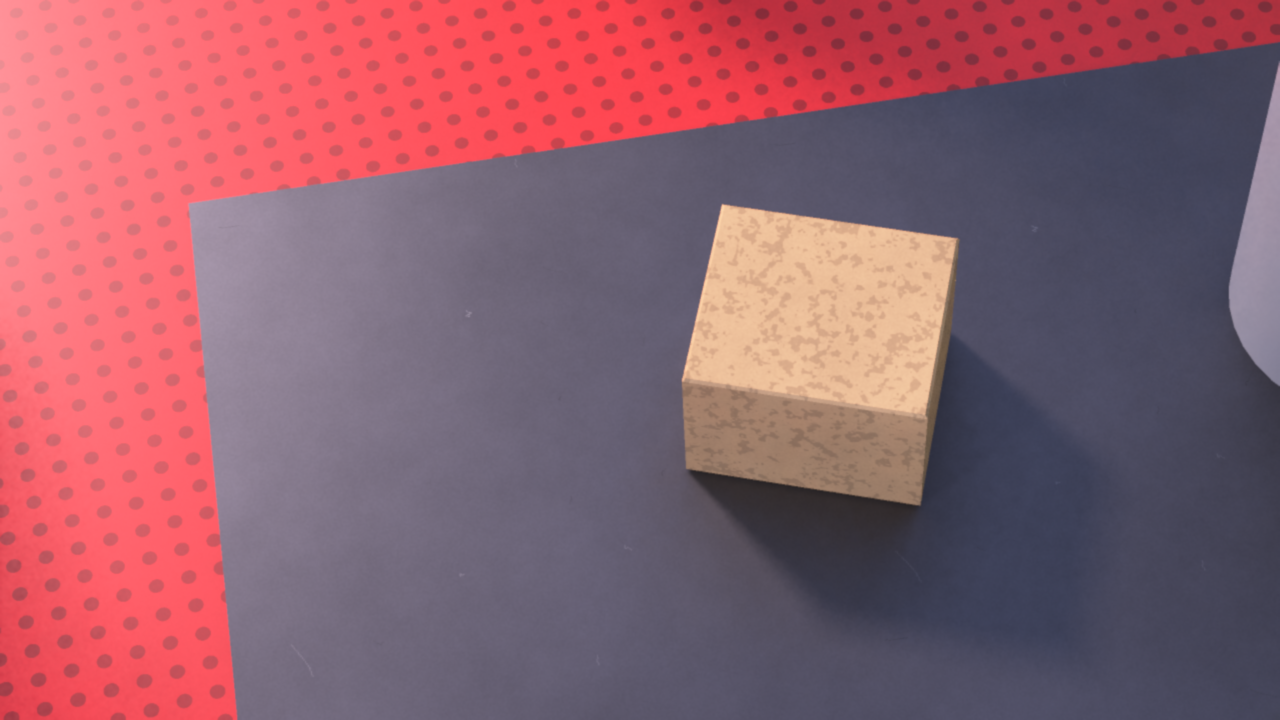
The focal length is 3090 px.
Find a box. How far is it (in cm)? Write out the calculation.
Pixel: (819, 354)
Edge pixels: (796, 485), (837, 221)
Apparent size = √((837 − 796)² + (485 − 221)²) = 267 px
True size ≈ 7.4 cm
Depth = focal length × true size / apparent size = 3090 × 7.4 / 267 = 85.6 cm
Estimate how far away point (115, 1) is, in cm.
96.5
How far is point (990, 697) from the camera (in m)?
0.825
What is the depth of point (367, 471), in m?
0.869
